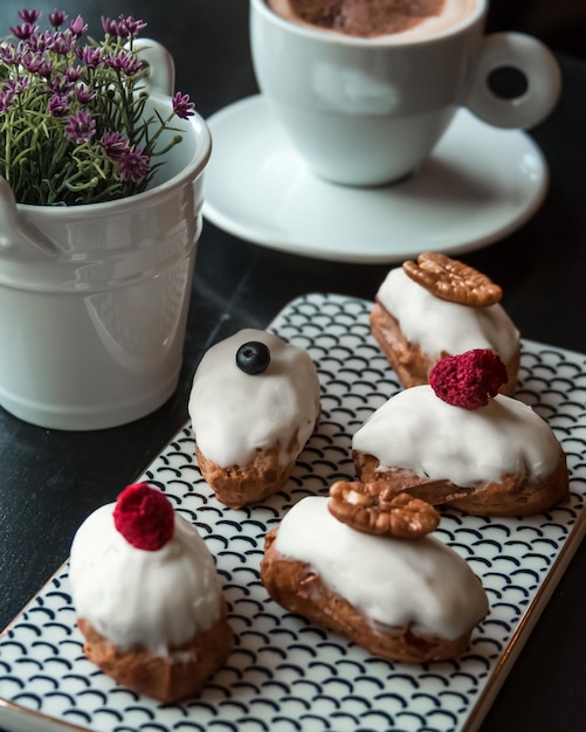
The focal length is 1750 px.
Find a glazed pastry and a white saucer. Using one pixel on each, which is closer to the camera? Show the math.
Glazed pastry: pixel (373, 585), depth: about 50.8 cm
White saucer: pixel (370, 218), depth: about 73.9 cm
Compare the depths: 50.8 < 73.9
Answer: glazed pastry
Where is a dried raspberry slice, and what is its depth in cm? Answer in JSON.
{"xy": [468, 378], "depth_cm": 56.4}
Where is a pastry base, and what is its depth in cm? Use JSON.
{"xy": [480, 495], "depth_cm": 56.2}
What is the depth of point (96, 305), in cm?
58.0
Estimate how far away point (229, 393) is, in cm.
56.8
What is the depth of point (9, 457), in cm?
59.8
